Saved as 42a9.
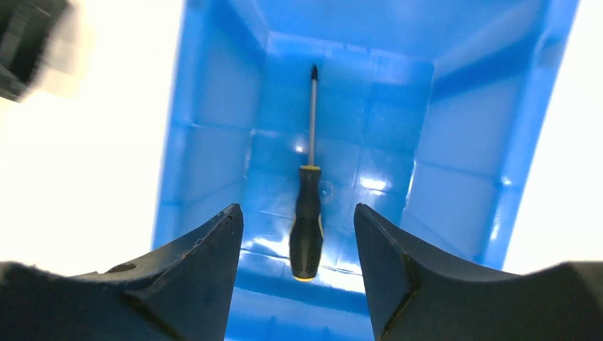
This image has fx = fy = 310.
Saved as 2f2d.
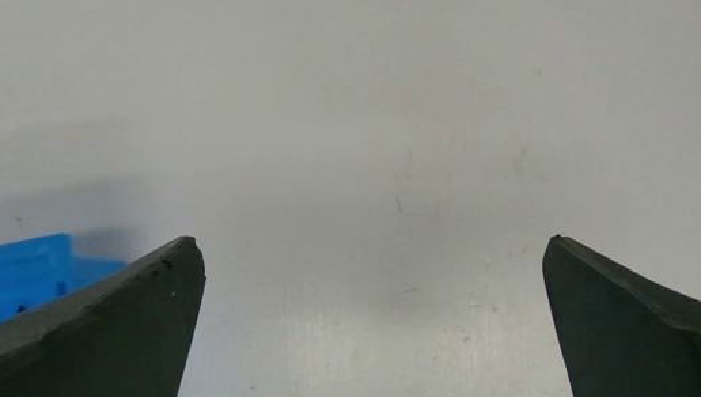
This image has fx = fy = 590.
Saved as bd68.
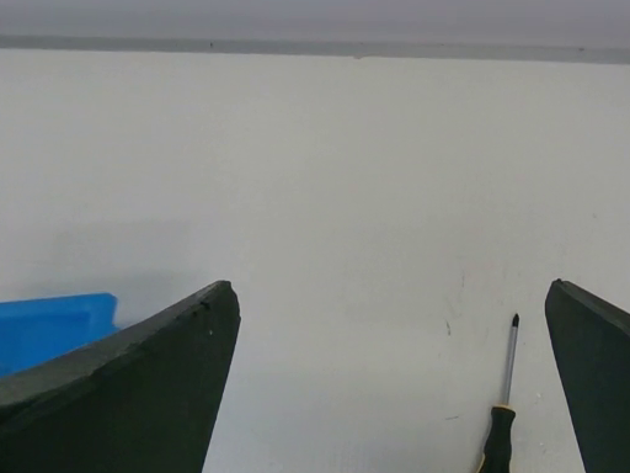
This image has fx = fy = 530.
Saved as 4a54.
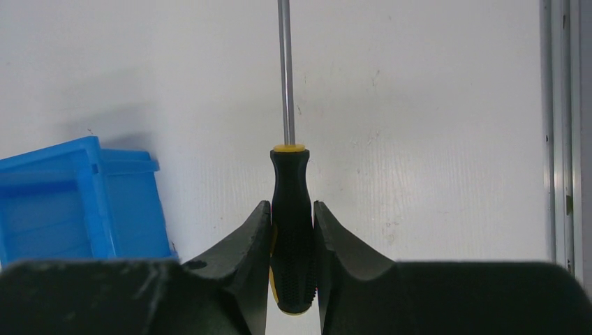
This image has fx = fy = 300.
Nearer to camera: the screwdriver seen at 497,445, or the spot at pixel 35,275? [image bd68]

The screwdriver seen at 497,445, it seems.

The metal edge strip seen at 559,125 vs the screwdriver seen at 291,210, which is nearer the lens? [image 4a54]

The screwdriver is closer.

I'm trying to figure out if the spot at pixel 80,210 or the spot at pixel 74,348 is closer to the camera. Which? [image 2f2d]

It looks like the spot at pixel 74,348 is nearer.

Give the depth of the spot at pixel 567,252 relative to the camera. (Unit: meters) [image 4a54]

Maybe 0.364 m.

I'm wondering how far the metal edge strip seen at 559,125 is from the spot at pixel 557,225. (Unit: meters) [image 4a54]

Approximately 0.123 m.

